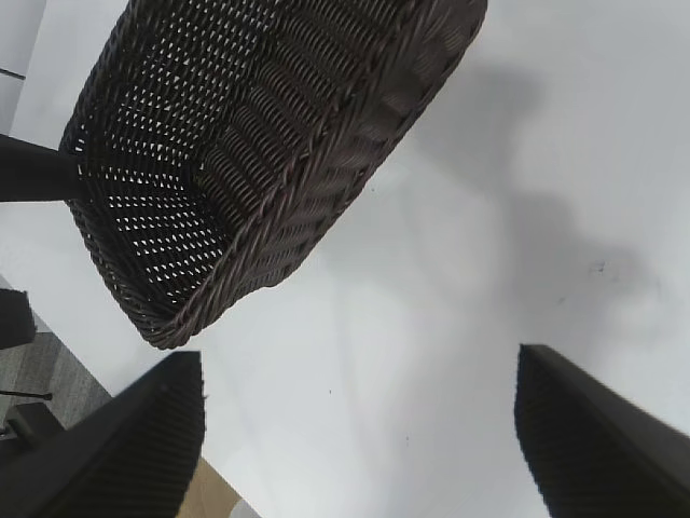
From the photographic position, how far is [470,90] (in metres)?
0.331

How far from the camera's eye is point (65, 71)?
56.7 cm

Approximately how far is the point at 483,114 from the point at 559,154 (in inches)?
2.01

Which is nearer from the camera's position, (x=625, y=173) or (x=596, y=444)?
(x=596, y=444)

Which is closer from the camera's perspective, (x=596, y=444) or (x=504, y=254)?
(x=596, y=444)

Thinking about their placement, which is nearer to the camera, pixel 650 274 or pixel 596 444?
pixel 596 444

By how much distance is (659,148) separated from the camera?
27.4 cm

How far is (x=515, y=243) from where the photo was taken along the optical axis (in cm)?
30.2

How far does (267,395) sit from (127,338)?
0.148m

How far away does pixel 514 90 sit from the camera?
1.037ft

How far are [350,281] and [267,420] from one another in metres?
0.110

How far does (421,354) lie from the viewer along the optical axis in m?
0.320

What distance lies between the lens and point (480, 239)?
31.3 cm

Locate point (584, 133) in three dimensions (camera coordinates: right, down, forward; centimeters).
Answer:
(12.4, -6.0, 29.3)

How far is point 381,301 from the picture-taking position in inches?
13.34

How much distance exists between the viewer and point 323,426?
345 mm

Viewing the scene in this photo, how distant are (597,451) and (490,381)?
0.217m

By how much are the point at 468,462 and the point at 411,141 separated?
188mm

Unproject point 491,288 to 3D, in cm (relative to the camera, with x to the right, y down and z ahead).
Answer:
(7.9, 2.3, 30.5)

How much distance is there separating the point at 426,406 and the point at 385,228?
109 mm

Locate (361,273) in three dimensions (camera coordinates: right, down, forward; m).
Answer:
(0.008, 0.017, 0.349)

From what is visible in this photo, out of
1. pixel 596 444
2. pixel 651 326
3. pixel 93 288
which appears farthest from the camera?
pixel 93 288

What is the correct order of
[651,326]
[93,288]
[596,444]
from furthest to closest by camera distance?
[93,288]
[651,326]
[596,444]
